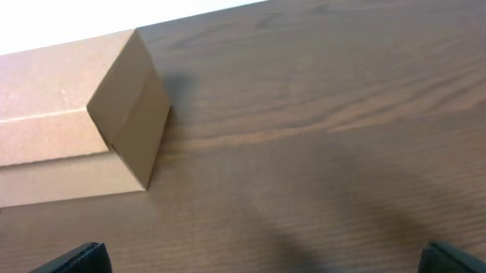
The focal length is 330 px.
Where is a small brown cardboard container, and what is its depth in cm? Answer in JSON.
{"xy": [56, 108], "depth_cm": 24.0}
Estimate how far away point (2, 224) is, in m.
0.312
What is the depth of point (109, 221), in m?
0.292
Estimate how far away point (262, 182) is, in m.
0.292
